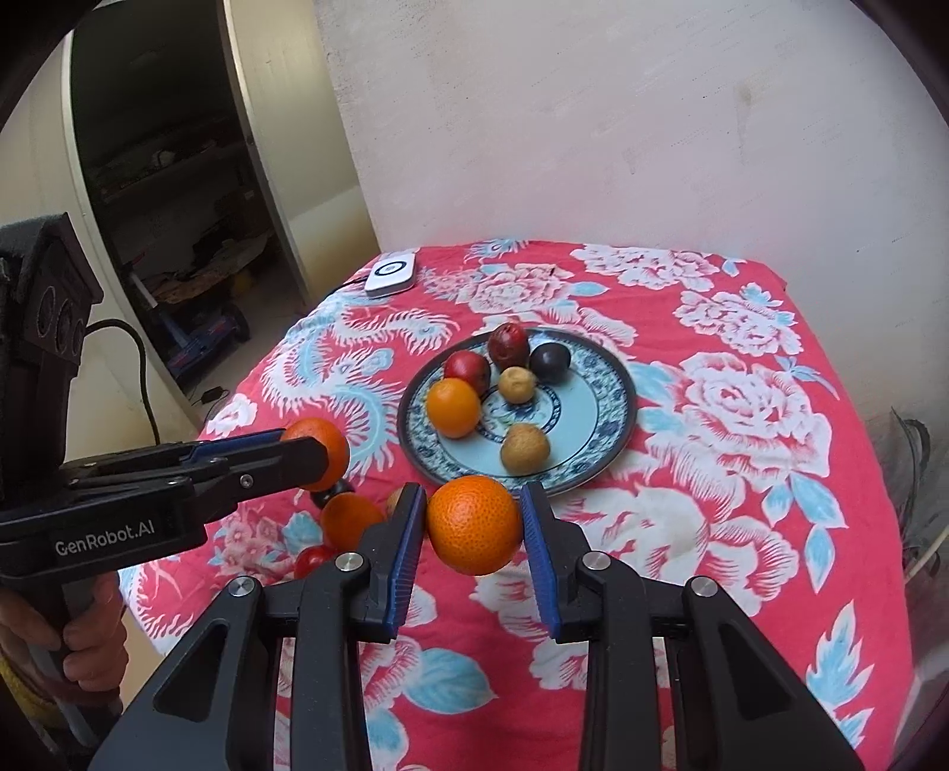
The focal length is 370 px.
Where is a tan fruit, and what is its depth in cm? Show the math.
Pixel: (525, 451)
Opposite edges: (514, 475), (536, 426)
Apparent size = √((536 - 514)² + (475 - 426)²) = 54 px
True size ≈ 2.7 cm
Depth = focal length · true size / apparent size = 370 · 2.7 / 54 = 18.5 cm
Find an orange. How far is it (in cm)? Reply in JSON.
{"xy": [475, 531], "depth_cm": 10.2}
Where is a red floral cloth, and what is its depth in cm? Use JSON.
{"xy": [746, 477], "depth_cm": 15.9}
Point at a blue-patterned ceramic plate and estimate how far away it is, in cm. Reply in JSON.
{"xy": [588, 413], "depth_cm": 21.5}
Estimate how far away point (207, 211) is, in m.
2.33
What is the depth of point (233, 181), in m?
2.41
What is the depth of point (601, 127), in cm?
31.0
